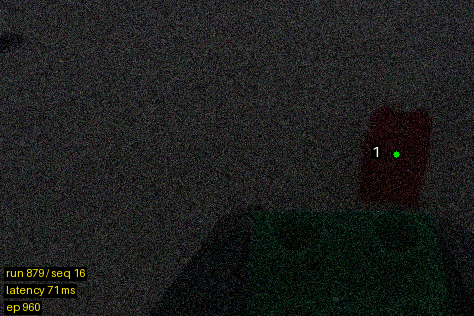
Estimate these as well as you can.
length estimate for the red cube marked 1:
48 millimetres
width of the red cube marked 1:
33 millimetres
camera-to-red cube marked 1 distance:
213 millimetres
